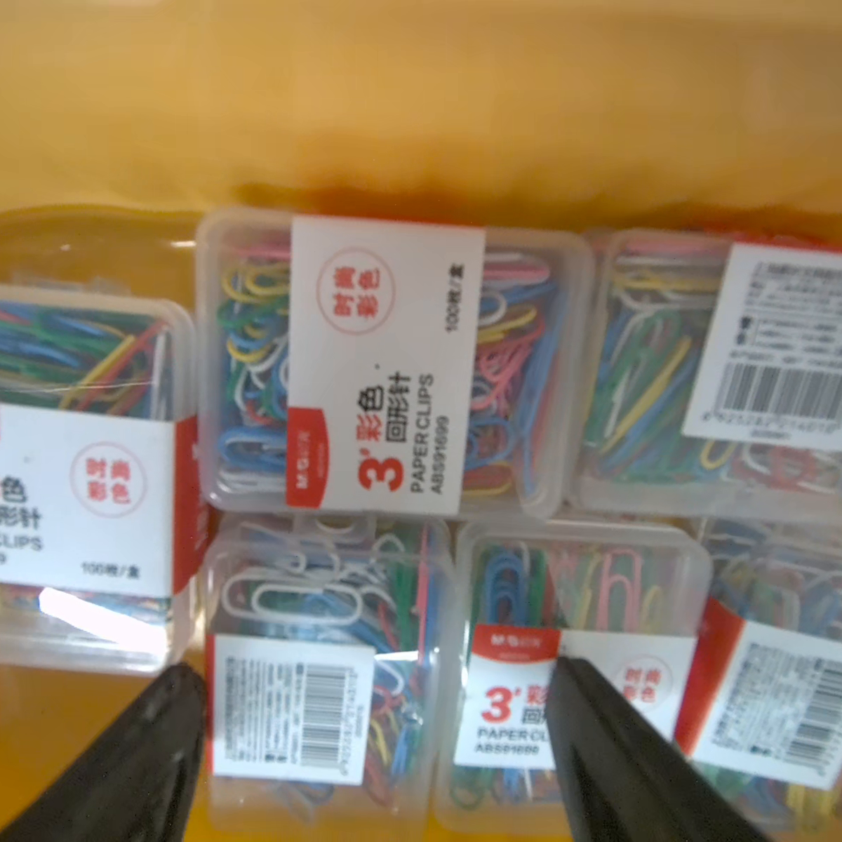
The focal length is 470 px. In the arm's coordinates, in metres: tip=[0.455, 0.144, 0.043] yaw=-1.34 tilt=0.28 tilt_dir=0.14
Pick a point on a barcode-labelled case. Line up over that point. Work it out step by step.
Barcode-labelled case: at (288, 715)
Going straight down, the gripper lands at: (379, 686)
Offset right in the picture ≈ -0.018 m
Offset up in the picture ≈ -0.005 m
Picture right, in the arm's axes = (cos(yaw), sin(yaw)) = (cos(-1.34), sin(-1.34)) = (0.229, -0.973)
Picture up, in the arm's axes = (-sin(yaw), cos(yaw)) = (0.973, 0.229)
Move = offset right * picture right + offset up * picture up = -0.018 * (0.229, -0.973) + (-0.005) * (0.973, 0.229) = (-0.009, 0.016) m
Target = tip + move = (0.455, 0.144) + (-0.009, 0.016) = (0.446, 0.160) m
Length of the move = sqrt((-0.009)^2 + 0.016^2) = 0.018 m
Lined up to begin with (within 0.02 m)? 0.018 < 0.02, so yes
